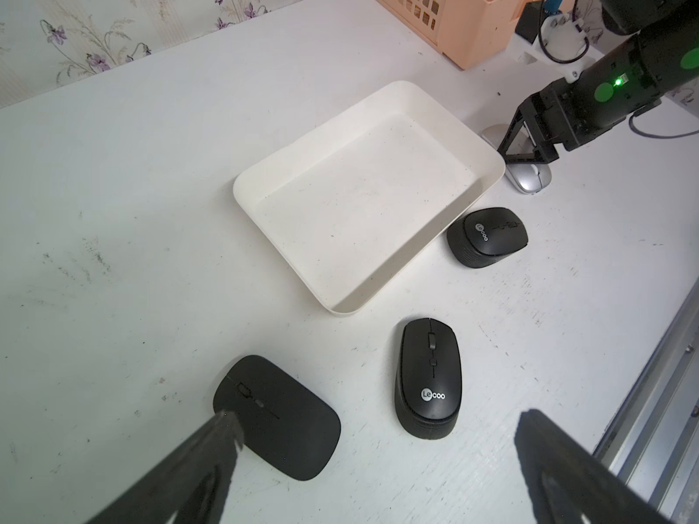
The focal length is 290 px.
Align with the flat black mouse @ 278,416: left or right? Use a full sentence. Relative to my fingers, the flat black mouse @ 278,416 is on my left.
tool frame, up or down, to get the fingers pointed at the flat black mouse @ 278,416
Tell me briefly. It's down.
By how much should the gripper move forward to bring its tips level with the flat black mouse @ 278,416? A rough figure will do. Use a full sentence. Along the tool axis, the flat black mouse @ 278,416 sits beyond the tool tip by 0.10 meters.
